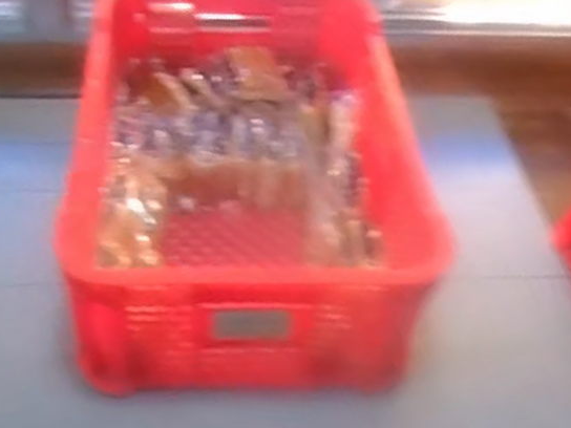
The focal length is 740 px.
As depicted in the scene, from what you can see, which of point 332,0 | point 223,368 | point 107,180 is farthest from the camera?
point 332,0

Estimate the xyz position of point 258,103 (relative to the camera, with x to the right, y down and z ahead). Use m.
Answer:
(-0.036, -0.148, 0.980)

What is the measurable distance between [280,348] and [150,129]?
32.9 cm

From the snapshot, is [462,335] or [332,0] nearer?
[462,335]

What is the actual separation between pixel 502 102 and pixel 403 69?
15.6cm

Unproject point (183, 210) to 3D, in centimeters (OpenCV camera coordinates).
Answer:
(-12.9, -0.5, 92.4)

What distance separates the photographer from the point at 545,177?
1.05 meters

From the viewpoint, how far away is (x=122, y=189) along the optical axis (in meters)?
0.87

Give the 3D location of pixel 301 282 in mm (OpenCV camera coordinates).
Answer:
(14, 61, 663)

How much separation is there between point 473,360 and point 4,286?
21.09 inches

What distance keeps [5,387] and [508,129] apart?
757 mm

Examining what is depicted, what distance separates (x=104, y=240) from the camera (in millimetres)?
796

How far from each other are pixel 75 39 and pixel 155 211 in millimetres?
316

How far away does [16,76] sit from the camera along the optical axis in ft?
3.42

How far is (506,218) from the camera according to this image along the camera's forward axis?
3.244 feet

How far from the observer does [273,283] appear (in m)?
0.66

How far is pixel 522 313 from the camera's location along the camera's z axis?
873 millimetres

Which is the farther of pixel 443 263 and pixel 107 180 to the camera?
pixel 107 180

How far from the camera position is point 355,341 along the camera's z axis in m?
0.76

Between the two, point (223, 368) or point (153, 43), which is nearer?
point (223, 368)

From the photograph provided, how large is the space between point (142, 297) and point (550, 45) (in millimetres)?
701

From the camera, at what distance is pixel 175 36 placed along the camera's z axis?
3.255ft

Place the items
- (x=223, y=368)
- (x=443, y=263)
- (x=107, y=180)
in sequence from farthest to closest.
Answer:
(x=107, y=180) > (x=223, y=368) > (x=443, y=263)
